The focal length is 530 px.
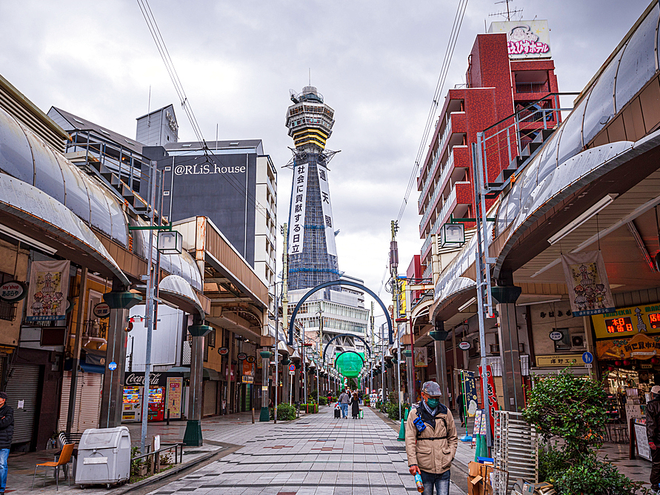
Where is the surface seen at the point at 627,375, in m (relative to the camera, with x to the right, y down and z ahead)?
(10.43, 4.47, 18.78)

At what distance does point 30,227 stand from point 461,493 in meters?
9.63

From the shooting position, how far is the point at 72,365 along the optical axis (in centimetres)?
1885

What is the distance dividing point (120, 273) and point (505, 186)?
31.3 feet

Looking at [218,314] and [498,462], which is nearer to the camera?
[498,462]

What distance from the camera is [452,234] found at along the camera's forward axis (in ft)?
48.4

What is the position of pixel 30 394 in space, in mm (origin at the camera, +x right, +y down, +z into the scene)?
(-9709, 4770, 17138)

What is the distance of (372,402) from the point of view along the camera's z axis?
70.4m

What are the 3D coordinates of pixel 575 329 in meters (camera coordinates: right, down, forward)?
(10.73, 3.57, 23.38)

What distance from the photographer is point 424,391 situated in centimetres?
671

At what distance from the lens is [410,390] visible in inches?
1167

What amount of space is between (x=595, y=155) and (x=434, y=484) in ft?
15.6

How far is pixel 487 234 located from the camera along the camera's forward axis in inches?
507

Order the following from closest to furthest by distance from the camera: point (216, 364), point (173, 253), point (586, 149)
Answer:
point (586, 149)
point (173, 253)
point (216, 364)

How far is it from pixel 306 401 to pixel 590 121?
50336mm

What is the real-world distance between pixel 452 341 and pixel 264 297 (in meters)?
14.8

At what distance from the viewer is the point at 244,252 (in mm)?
61841

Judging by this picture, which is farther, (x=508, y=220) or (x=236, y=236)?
(x=236, y=236)

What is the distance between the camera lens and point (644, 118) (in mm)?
6461

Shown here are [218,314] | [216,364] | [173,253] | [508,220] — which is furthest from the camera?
[216,364]

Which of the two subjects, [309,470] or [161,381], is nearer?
[309,470]

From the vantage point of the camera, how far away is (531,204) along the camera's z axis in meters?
9.38

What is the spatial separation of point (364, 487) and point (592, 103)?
8081 mm
